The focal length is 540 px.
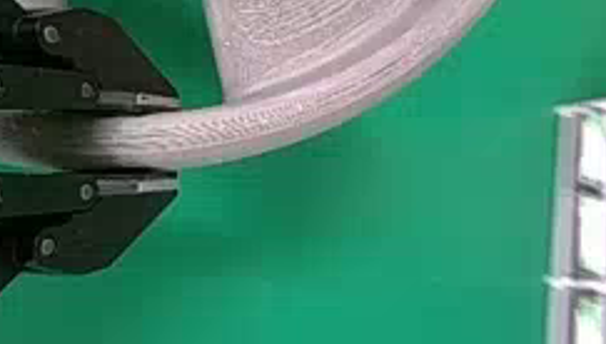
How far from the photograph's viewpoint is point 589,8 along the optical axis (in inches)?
20.77

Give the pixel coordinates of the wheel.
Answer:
[300, 105]

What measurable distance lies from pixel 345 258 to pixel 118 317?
128 millimetres

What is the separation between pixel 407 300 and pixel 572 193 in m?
0.20

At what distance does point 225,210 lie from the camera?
0.955ft

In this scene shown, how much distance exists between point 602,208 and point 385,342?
0.733ft

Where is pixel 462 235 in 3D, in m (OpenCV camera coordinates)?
(0.118, 0.047, 0.387)

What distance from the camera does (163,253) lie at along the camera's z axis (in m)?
0.27

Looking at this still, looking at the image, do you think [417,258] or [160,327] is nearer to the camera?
[160,327]

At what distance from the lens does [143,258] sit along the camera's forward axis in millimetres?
269

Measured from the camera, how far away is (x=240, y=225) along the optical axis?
0.29 m

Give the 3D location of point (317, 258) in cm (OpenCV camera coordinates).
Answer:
(1.0, 5.0, 31.9)

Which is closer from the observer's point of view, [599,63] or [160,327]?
[160,327]

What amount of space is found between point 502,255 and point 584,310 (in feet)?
0.28

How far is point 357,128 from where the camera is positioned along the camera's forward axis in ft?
1.13

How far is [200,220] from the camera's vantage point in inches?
11.17

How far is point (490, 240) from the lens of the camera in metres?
0.40

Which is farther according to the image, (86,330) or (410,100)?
(410,100)
